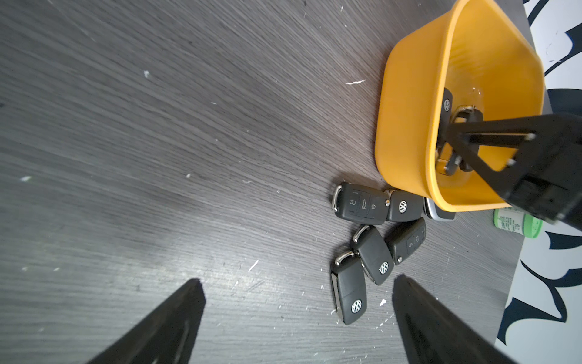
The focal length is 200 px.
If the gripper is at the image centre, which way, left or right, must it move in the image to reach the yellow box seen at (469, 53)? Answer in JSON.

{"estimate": "right"}

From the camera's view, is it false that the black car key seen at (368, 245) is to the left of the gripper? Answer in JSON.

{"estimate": "yes"}

